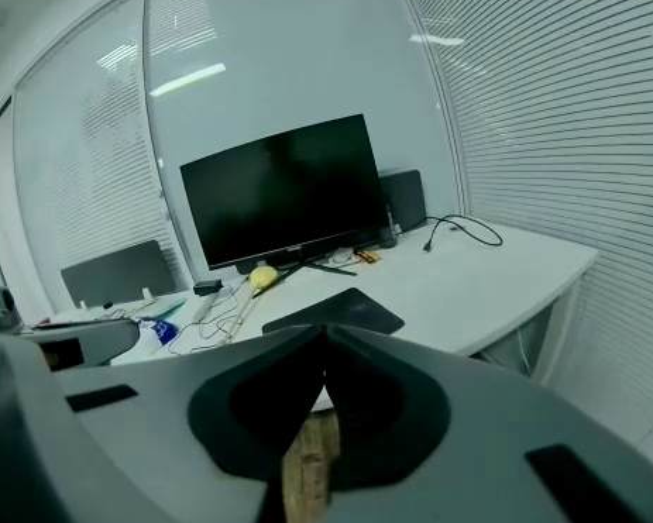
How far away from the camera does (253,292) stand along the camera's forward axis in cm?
66.4

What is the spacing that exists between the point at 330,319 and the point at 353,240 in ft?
1.35

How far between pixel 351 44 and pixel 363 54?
0.06 meters

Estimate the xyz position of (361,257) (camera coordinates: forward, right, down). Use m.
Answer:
(0.713, 0.119, -0.013)

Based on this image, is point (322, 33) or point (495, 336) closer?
point (495, 336)

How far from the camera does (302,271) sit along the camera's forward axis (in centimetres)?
72.7

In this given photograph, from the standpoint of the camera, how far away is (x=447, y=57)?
1.792 feet

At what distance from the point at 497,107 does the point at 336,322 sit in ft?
2.79

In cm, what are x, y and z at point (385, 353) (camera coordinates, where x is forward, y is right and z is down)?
(7.9, 2.2, 3.6)

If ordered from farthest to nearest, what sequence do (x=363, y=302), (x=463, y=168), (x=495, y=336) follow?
(x=463, y=168), (x=363, y=302), (x=495, y=336)

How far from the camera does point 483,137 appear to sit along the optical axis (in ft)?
2.00

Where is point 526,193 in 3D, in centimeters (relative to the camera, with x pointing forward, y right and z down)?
(52.7, 67.3, -20.1)

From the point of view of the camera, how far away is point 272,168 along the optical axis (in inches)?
22.59

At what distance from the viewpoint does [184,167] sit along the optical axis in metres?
0.56

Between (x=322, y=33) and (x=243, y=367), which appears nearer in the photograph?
(x=243, y=367)

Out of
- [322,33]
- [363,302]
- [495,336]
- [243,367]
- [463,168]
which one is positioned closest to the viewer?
[243,367]

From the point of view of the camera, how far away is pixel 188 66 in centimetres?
54.5

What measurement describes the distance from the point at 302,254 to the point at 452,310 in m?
0.50

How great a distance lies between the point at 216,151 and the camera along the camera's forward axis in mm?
687

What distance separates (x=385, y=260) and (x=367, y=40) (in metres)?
0.88

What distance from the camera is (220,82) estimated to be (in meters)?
0.59

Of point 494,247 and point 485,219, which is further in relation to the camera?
point 485,219

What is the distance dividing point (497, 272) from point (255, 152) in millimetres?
723
